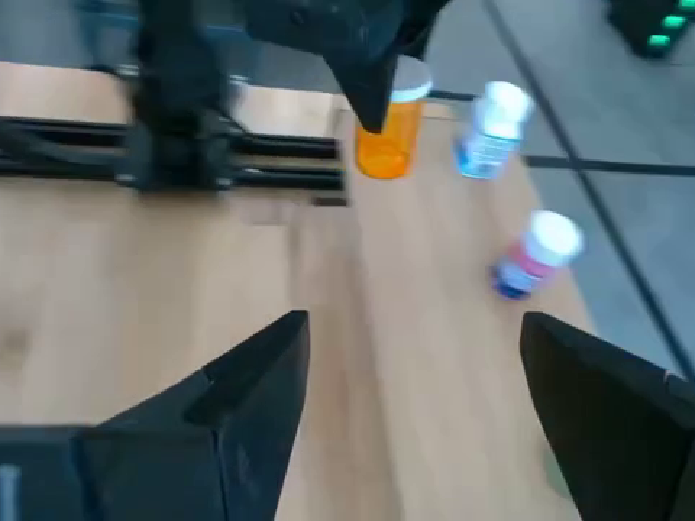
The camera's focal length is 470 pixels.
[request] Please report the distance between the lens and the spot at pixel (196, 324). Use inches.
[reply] around 18.7 inches
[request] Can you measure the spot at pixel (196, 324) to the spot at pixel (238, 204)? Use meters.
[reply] around 0.163 meters
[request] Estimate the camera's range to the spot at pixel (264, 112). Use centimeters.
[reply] around 66.7 centimeters
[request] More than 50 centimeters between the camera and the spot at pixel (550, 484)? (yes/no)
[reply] no
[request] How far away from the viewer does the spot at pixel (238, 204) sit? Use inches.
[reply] around 22.4 inches
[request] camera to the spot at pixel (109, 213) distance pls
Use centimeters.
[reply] around 52.5 centimeters
